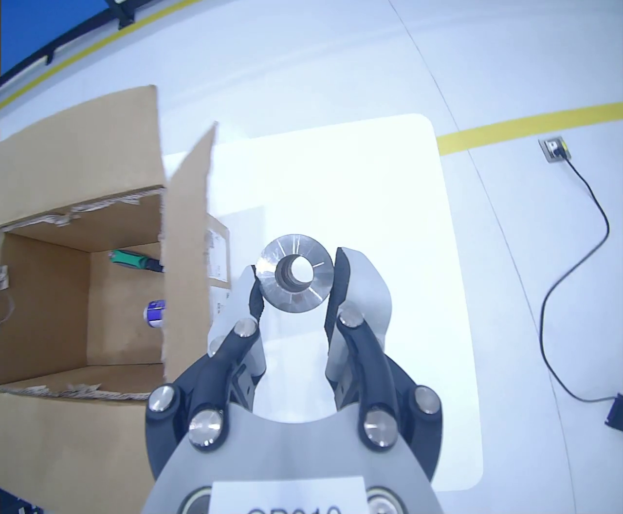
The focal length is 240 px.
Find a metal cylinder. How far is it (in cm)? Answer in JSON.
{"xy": [286, 291], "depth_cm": 10.9}
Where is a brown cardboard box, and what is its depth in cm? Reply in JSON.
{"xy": [83, 192], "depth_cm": 27.8}
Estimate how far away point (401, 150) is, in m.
0.401
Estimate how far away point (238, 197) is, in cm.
43.1
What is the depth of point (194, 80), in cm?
131.3
